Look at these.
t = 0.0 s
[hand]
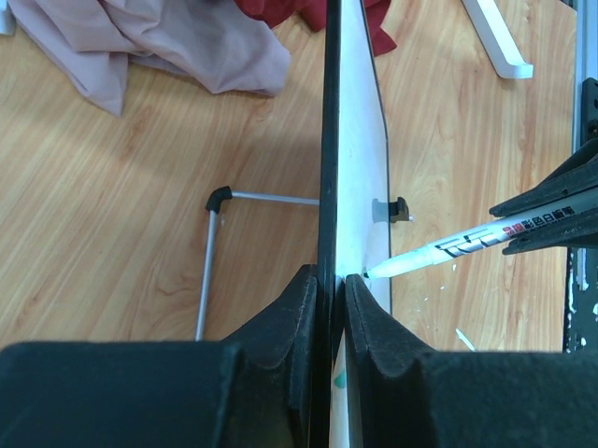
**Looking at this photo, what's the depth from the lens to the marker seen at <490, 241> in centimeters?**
16.5cm

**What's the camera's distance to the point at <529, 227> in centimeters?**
16.0cm

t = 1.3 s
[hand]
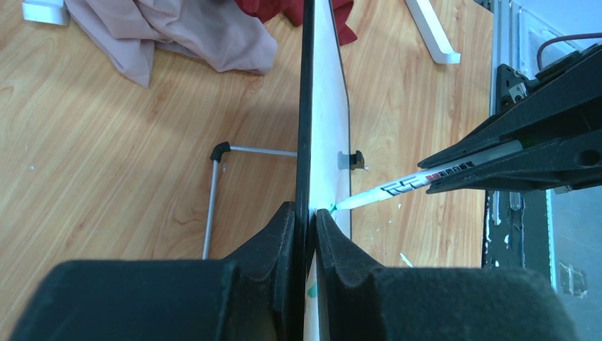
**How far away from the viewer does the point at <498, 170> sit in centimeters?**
17.2cm

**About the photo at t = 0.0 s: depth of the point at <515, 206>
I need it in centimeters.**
16.2cm

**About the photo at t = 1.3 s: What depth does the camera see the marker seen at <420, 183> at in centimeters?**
19.5cm

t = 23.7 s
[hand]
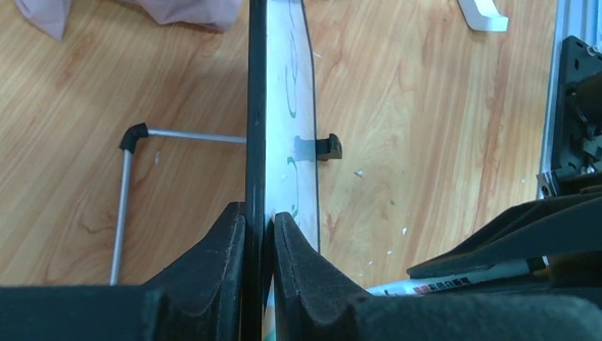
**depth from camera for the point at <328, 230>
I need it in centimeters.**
36.4cm

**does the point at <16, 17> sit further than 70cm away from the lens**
no

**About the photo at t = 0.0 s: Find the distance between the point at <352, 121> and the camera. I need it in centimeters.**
17.4cm

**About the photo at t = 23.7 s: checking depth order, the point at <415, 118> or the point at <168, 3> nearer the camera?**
the point at <168, 3>

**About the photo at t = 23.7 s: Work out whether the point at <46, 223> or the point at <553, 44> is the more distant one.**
the point at <553, 44>

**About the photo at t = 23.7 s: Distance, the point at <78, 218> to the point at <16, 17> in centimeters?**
16.1cm

